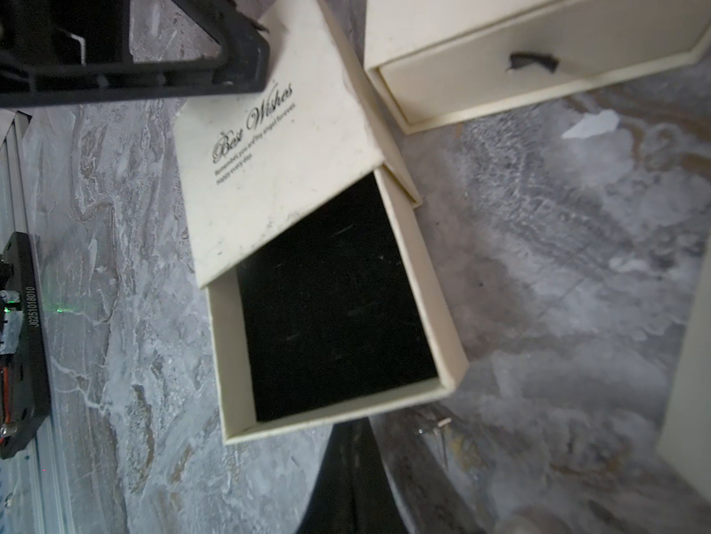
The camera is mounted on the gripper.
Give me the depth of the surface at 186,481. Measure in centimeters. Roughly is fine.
15 centimeters
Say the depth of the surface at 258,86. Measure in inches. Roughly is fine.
4 inches
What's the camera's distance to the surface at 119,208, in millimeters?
219 millimeters
